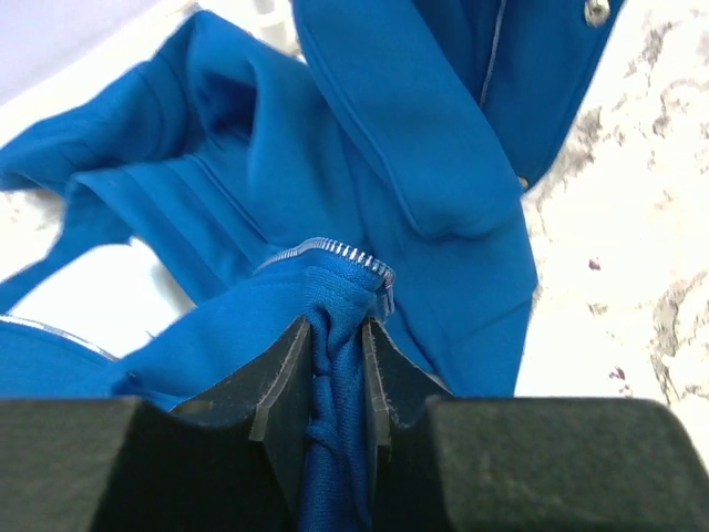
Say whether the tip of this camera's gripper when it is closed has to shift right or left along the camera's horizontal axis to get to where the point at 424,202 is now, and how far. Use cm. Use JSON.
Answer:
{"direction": "right", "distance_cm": 4.0}

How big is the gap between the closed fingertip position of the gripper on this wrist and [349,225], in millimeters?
110

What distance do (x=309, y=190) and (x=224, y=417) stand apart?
7.23 inches

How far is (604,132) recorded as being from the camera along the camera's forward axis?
369mm

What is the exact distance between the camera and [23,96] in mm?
501

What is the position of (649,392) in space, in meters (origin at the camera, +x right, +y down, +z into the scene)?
(0.179, 0.074, 0.263)

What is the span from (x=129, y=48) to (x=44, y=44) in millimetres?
87

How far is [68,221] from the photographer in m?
0.332

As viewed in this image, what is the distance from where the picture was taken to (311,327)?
137 mm

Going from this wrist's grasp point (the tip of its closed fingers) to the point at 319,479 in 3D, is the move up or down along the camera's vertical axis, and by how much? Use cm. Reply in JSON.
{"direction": "down", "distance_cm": 3.8}

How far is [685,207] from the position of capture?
324mm

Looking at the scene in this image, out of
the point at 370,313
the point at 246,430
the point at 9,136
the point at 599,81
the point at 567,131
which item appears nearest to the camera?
the point at 246,430

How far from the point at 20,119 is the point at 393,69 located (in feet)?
1.620

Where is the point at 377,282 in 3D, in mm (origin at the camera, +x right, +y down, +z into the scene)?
(6, 3, 141)

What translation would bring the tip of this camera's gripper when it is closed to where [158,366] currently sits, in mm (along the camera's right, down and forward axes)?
(-90, 27, 61)

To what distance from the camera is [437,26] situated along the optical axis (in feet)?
0.782

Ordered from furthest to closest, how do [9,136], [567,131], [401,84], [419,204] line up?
1. [9,136]
2. [567,131]
3. [419,204]
4. [401,84]

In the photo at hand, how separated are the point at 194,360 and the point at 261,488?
14.3 centimetres

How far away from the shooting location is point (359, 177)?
24.3 centimetres

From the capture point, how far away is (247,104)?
0.282 m

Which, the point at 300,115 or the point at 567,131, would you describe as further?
the point at 567,131

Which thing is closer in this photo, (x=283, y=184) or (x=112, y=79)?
(x=283, y=184)

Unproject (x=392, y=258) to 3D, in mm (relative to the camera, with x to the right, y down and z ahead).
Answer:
(20, -7, 250)

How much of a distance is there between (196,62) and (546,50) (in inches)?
8.21

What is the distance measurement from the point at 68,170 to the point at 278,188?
0.193 metres

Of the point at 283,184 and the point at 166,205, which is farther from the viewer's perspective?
the point at 166,205

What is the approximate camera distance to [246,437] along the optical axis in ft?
0.207
